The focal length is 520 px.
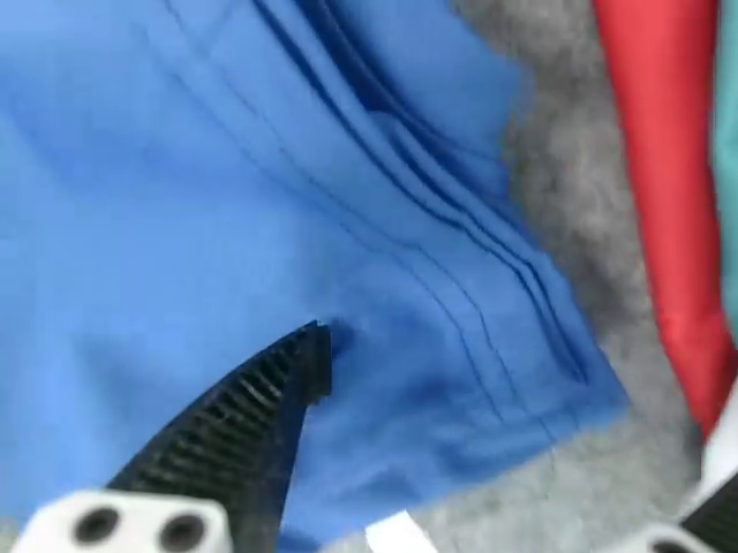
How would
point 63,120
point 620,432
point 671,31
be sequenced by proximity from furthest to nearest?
point 620,432 → point 63,120 → point 671,31

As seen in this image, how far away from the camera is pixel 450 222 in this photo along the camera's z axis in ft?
0.391

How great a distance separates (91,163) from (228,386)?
64 millimetres

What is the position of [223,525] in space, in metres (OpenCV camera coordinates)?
(-0.019, 0.035, 0.072)

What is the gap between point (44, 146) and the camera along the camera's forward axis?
123 millimetres

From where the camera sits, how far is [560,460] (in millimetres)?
148

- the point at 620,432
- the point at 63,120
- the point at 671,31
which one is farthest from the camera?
the point at 620,432

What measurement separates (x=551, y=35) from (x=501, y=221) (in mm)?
40

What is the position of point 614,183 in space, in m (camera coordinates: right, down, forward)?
(0.057, -0.020, 0.120)

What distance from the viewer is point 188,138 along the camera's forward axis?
12.1 cm

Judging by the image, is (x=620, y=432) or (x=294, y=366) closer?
(x=294, y=366)

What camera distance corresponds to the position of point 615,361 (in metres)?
0.136

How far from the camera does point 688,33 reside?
99mm

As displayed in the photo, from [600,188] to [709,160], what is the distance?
2.2 cm

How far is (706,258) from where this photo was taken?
11.3 cm

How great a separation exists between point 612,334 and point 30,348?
0.151 m

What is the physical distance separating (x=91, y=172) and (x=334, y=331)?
0.227 feet

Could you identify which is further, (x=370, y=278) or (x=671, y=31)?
(x=370, y=278)

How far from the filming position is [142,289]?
133mm

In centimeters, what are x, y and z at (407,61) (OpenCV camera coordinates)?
(0.9, -4.4, 11.0)

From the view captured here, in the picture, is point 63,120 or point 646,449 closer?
point 63,120

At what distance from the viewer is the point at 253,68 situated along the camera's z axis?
0.112m
